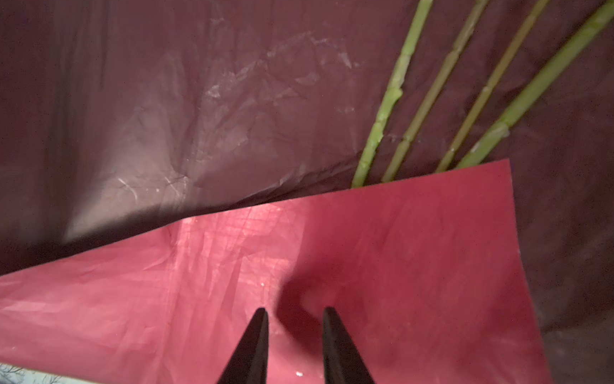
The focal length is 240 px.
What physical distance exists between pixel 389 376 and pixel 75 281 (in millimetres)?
166

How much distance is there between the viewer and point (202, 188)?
4.79 inches

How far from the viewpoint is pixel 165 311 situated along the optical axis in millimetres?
125

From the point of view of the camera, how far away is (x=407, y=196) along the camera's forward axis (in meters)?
0.101

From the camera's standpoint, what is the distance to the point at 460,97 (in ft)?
0.329

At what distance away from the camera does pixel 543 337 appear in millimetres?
102

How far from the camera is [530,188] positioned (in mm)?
98

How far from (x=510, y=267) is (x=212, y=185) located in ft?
0.440

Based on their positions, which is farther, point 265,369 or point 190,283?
point 190,283

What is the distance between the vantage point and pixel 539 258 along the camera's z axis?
100mm

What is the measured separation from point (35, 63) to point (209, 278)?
0.162 metres

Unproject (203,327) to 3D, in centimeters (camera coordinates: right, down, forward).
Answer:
(-5.3, 6.5, 12.1)

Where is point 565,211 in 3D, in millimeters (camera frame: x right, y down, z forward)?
(99, 7, 97)

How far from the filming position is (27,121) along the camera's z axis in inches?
5.46

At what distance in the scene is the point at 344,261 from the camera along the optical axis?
107 millimetres

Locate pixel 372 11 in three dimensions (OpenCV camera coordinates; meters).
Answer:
(0.028, -0.073, 0.103)

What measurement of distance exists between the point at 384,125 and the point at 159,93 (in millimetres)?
114

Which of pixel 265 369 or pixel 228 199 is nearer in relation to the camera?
pixel 265 369

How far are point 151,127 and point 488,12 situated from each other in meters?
0.161

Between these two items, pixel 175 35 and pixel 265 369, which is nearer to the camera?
pixel 265 369

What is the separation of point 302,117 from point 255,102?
25 millimetres
